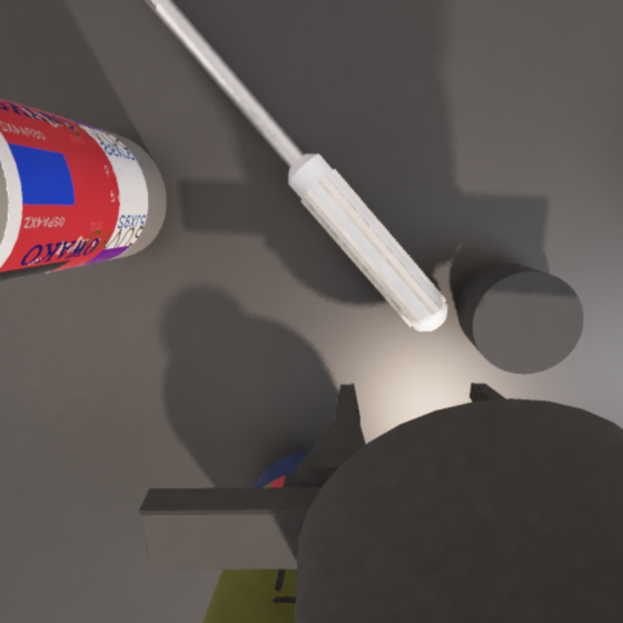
Relative to the camera, the screwdriver at 324,191 sits at a depth of 14.2 cm.
Along the camera's viewing axis, the point at 59,456 is 19.3 cm out.
Taking depth into account, the cylinder at 521,317 and the screwdriver at 324,191 are 7.4 cm apart.
Taking depth into account, the point at 114,476 and the point at 100,46 are 17.0 cm apart.
The direct distance between the point at 59,456 and the point at 206,451 works out to 6.7 cm.
Looking at the point at 206,451 and the cylinder at 521,317, what sits nearer the lens is the cylinder at 521,317.
